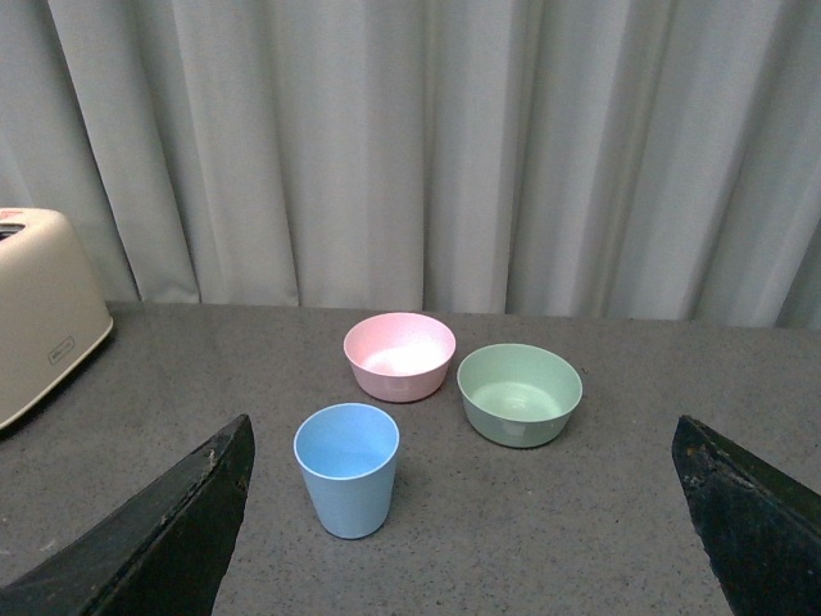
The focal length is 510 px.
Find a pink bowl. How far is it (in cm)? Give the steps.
Location: (399, 357)
Endpoints: (347, 357), (452, 357)
Size in the image = 452 - 347 = 105 px
Physical size ≈ 11.4 cm
Depth = focal length × physical size / size in the image = 510 × 11.4 / 105 = 55.4 cm
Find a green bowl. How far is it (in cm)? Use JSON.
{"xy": [518, 394], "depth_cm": 54.1}
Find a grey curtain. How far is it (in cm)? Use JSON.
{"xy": [423, 143], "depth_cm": 60.8}
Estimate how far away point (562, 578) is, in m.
0.368
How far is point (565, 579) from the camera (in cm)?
36.7
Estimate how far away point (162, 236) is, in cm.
65.6
